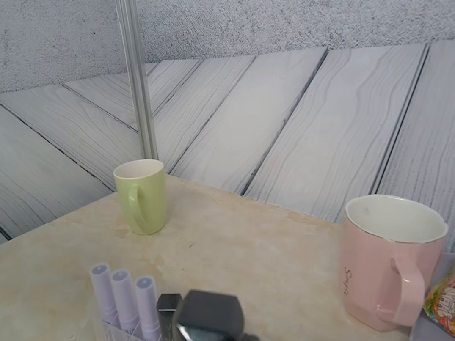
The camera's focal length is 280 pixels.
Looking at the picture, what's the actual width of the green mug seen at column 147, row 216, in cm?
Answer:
Looks like 7.1 centimeters.
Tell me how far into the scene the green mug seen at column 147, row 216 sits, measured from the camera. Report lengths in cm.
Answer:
44.0 centimeters from the camera.
